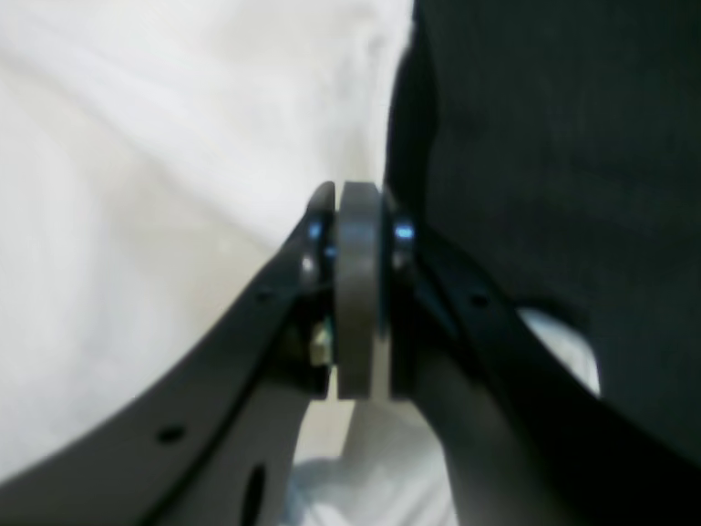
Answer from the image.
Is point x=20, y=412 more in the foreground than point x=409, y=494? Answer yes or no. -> No
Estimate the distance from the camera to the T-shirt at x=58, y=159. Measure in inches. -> About 7.9 inches
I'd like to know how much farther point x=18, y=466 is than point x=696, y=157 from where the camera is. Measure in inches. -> About 3.0 inches
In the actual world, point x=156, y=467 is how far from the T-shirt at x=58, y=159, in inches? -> About 7.3 inches
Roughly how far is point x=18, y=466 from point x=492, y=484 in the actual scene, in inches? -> About 8.8 inches
